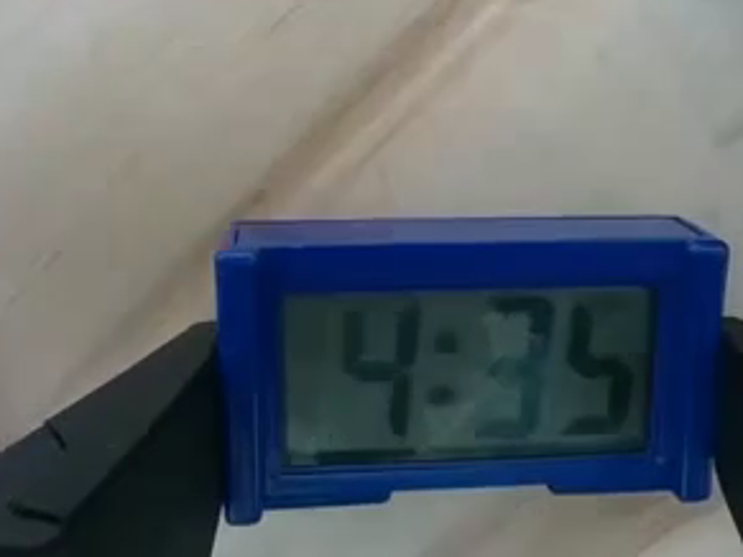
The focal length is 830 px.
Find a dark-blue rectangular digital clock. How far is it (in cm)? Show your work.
Location: (458, 351)
Endpoints: (224, 373), (714, 356)
Span in pixels = sqrt((714 - 224)^2 + (373 - 356)^2) = 490 px
Real span ≈ 5.6 cm
Distance from the camera = focal length * real span / span in pixels = 830 * 5.6 / 490 = 9.5 cm
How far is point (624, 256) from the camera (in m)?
0.094
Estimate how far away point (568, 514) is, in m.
0.126
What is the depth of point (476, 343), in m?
0.095
